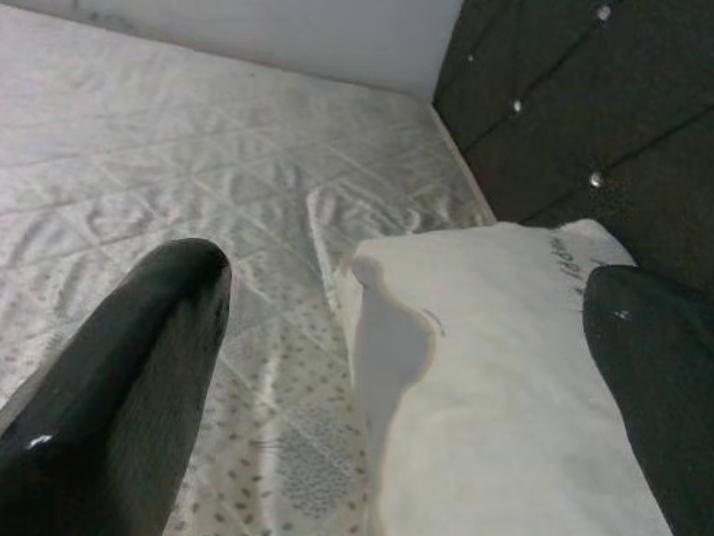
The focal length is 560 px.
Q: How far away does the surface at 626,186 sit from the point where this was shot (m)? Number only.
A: 0.643
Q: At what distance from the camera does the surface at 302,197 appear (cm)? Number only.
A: 83.0
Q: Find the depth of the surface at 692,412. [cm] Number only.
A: 7.1
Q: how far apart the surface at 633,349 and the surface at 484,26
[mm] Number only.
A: 1105
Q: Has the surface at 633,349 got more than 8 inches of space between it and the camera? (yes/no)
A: no
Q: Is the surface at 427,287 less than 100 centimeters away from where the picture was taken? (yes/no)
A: yes
